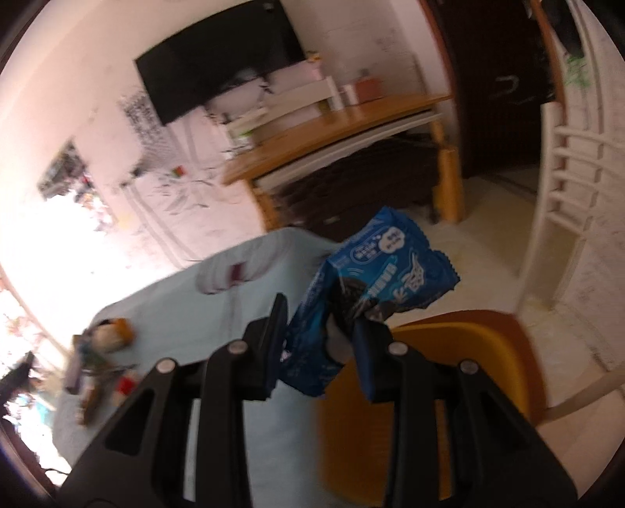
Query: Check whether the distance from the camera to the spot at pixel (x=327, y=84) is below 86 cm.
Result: no
